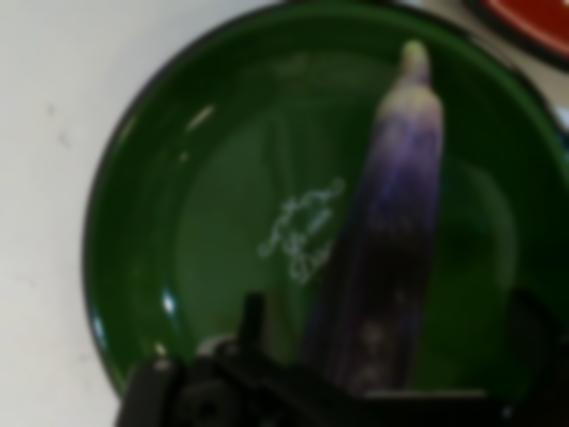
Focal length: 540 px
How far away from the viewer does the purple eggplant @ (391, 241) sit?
around 21.3 cm
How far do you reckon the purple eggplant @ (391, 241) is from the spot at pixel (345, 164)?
around 5.4 cm
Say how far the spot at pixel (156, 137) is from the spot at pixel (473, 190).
around 15.2 cm
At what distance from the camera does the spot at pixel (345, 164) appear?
around 25.2 cm
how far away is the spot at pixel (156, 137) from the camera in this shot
around 26.8 cm
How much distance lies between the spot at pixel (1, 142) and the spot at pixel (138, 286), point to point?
around 13.1 cm
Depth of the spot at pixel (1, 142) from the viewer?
around 32.1 cm
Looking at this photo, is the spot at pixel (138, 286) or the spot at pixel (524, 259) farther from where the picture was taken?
the spot at pixel (138, 286)
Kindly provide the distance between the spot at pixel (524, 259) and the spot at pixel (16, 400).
around 28.4 cm
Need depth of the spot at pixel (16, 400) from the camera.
around 31.4 cm
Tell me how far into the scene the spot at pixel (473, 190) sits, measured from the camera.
around 23.3 cm
